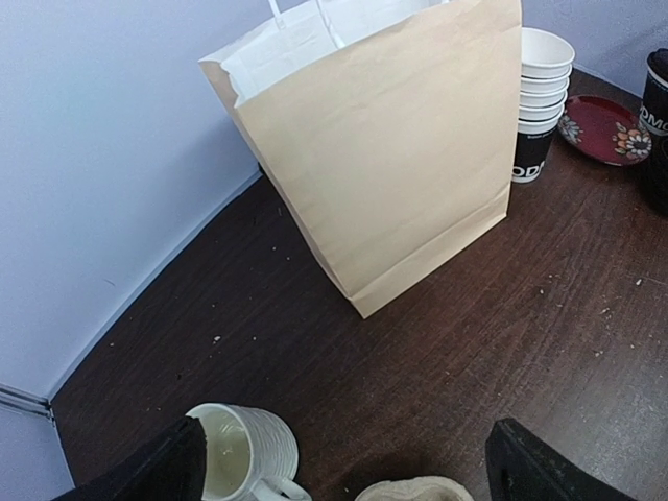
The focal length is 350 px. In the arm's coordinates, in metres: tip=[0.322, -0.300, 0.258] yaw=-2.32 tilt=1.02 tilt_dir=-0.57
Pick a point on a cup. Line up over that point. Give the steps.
Cup: at (534, 135)
Spot straight below the gripper: (417, 454)
Offset right in the image ~ 0.169 m
Offset up in the image ~ 0.284 m
Image right, in the arm's axes = (cos(yaw), sin(yaw)) = (cos(-2.32), sin(-2.32)) = (-0.681, -0.732)
Image up, in the arm's axes = (-sin(yaw), cos(yaw)) = (0.732, -0.681)
Move = offset right * image right + offset up * image up = 0.169 * (-0.681, -0.732) + 0.284 * (0.732, -0.681) = (0.093, -0.317) m
Target = tip + move = (0.322, -0.300) + (0.093, -0.317) = (0.415, -0.617) m
Length of the move = sqrt(0.093**2 + (-0.317)**2) = 0.330 m
Lined up before moving (within 0.02 m)? 0.330 >= 0.02, so no
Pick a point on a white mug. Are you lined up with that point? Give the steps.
White mug: at (252, 446)
Spot straight below the gripper: (417, 454)
Offset right in the image ~ -0.124 m
Offset up in the image ~ 0.003 m
Image right, in the arm's axes = (cos(yaw), sin(yaw)) = (cos(-2.32), sin(-2.32)) = (-0.681, -0.732)
Image up, in the arm's axes = (-sin(yaw), cos(yaw)) = (0.732, -0.681)
Move = offset right * image right + offset up * image up = -0.124 * (-0.681, -0.732) + 0.003 * (0.732, -0.681) = (0.087, 0.089) m
Target = tip + move = (0.322, -0.300) + (0.087, 0.089) = (0.409, -0.211) m
Length of the move = sqrt(0.087**2 + 0.089**2) = 0.124 m
Lined up (within 0.02 m)? 0.124 >= 0.02, so no
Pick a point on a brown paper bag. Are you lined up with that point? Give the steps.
Brown paper bag: at (372, 106)
Spot straight below the gripper: (417, 454)
Offset right in the image ~ 0.012 m (as if seen from straight overhead; perspective puts the point's pixel left of the landing spot)
Offset up in the image ~ 0.171 m
Image right, in the arm's axes = (cos(yaw), sin(yaw)) = (cos(-2.32), sin(-2.32)) = (-0.681, -0.732)
Image up, in the arm's axes = (-sin(yaw), cos(yaw)) = (0.732, -0.681)
Move = offset right * image right + offset up * image up = 0.012 * (-0.681, -0.732) + 0.171 * (0.732, -0.681) = (0.117, -0.125) m
Target = tip + move = (0.322, -0.300) + (0.117, -0.125) = (0.439, -0.425) m
Length of the move = sqrt(0.117**2 + (-0.125)**2) = 0.171 m
Lined up (within 0.02 m)? 0.171 >= 0.02, so no
